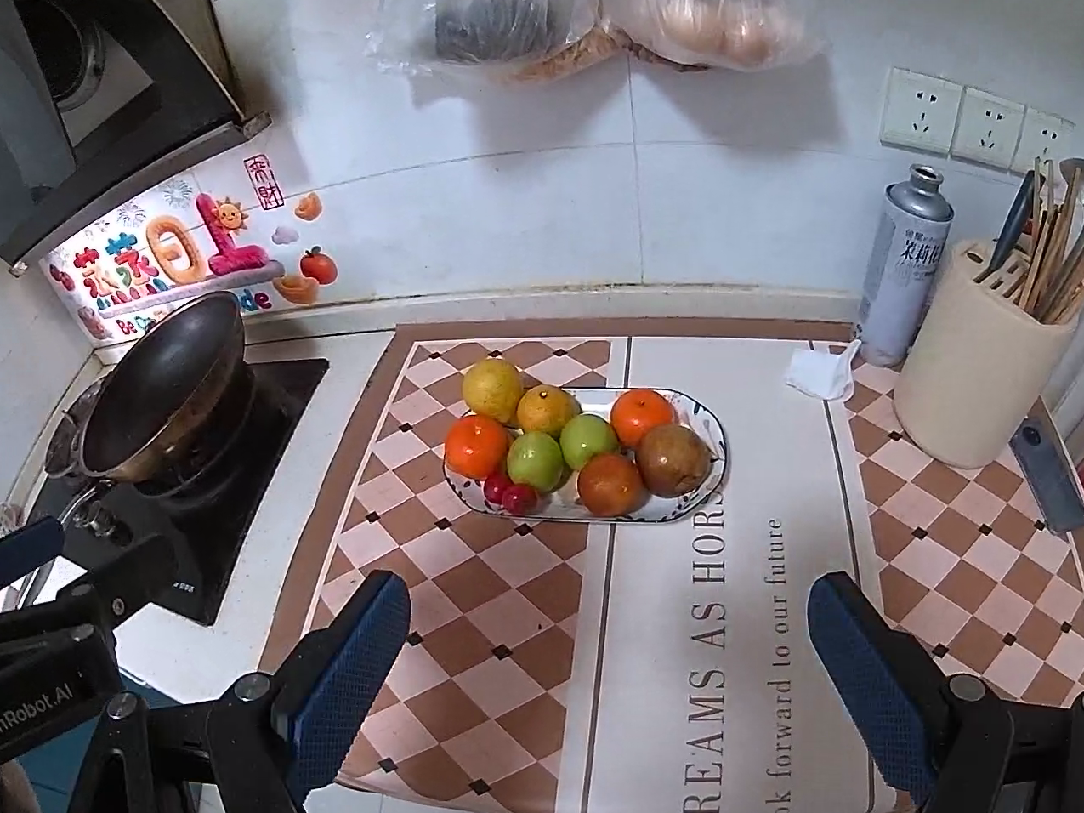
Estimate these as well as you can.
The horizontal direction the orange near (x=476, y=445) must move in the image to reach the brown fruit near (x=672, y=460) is right.
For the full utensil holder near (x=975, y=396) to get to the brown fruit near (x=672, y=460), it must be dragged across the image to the left.
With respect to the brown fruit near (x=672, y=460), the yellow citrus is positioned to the left in the frame.
